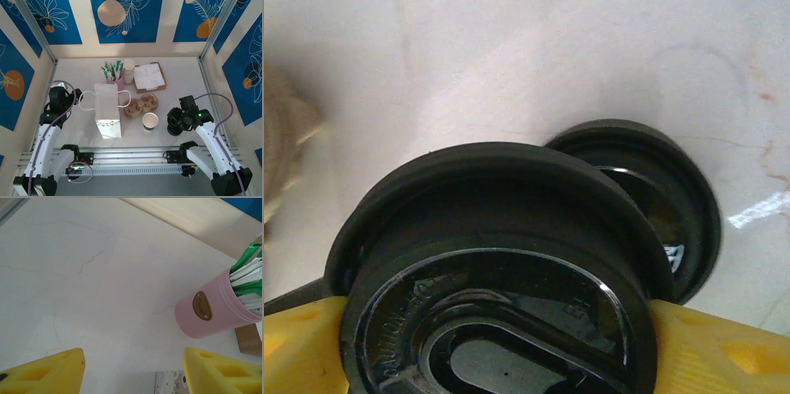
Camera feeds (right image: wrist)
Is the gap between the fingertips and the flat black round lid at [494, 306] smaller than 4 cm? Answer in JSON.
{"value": true}

